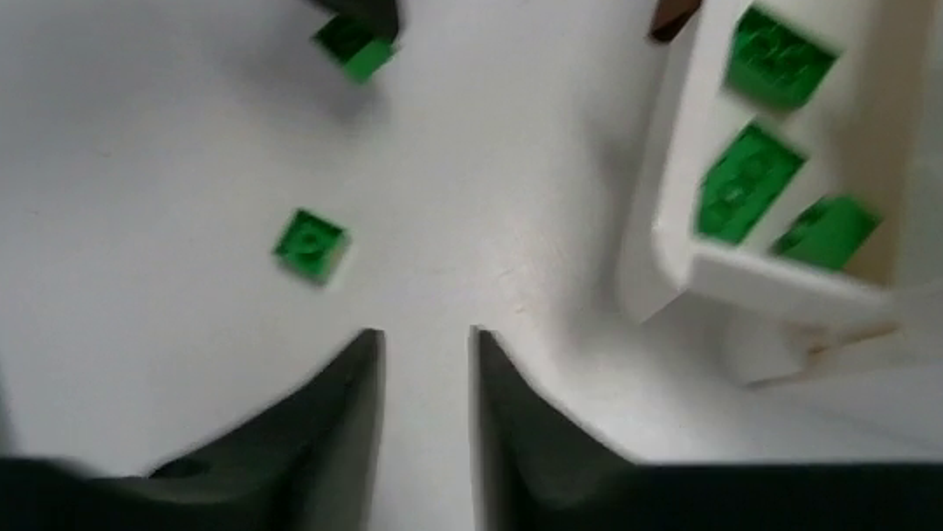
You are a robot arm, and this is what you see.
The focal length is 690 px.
Judging by the picture, is the gripper right of the green brick at (748, 177) or left of it? Left
Hey, can you tell whether the dark green lego at (833, 226) is left or right of the gripper in this picture? Right
